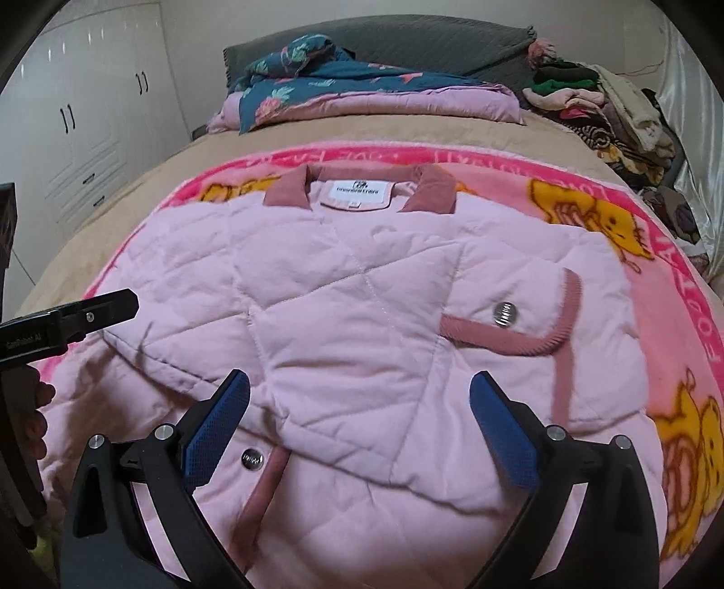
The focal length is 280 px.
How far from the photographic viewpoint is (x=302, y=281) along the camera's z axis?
0.153m

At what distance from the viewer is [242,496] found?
0.110 m

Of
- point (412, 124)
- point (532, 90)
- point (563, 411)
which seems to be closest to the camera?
point (563, 411)

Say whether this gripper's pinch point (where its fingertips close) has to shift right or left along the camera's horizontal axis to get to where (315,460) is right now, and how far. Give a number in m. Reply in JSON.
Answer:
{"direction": "left", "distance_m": 0.025}

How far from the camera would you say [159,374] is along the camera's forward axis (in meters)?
0.128

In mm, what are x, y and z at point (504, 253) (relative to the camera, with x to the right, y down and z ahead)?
(91, -27, 157)

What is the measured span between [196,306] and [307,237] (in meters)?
0.083

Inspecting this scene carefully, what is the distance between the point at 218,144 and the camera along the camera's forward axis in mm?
946

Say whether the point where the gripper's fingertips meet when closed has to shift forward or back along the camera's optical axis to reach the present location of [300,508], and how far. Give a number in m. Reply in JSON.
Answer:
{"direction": "back", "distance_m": 0.022}

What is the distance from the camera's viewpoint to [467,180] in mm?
378

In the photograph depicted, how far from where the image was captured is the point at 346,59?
46.13 inches

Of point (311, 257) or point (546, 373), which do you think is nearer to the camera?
point (546, 373)

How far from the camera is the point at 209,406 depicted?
0.261ft

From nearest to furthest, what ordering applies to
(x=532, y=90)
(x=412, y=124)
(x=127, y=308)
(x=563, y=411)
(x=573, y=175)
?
(x=563, y=411) → (x=127, y=308) → (x=573, y=175) → (x=412, y=124) → (x=532, y=90)

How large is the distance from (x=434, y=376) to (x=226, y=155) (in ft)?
3.122

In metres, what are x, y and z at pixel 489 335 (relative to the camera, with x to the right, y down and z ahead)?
(0.064, 0.019, 0.127)

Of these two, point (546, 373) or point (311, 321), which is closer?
point (546, 373)

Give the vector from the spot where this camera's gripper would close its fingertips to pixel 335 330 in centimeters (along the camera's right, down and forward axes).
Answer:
(-1.3, -2.0, 0.7)

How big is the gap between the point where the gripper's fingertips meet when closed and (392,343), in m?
0.020

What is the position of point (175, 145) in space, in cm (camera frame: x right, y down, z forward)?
(-173.7, -142.5, 188.5)

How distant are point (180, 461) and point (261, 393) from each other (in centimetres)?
7.0

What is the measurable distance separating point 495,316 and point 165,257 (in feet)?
0.825

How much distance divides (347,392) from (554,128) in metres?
1.279

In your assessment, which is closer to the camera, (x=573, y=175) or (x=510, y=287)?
(x=510, y=287)

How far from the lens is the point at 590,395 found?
0.110 metres

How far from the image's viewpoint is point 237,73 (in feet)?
4.490

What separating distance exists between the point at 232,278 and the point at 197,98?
2.728m
